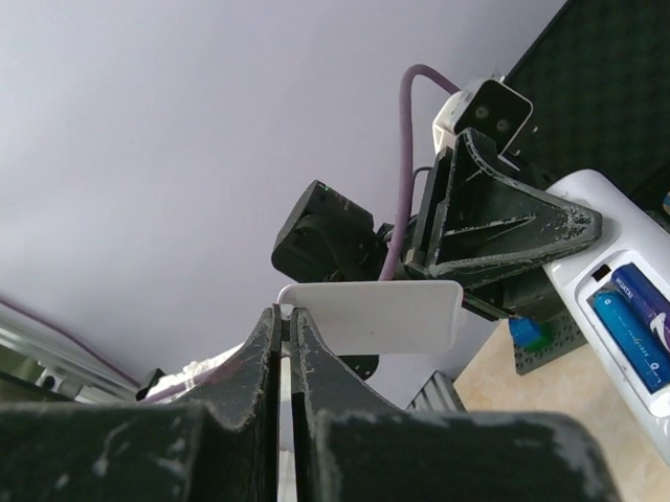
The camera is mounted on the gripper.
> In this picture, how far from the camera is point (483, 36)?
24.9 in
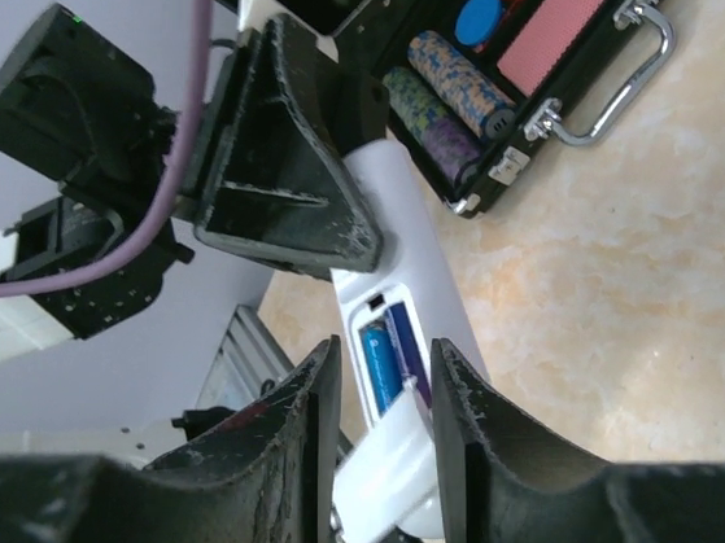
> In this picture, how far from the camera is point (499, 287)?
17.5 in
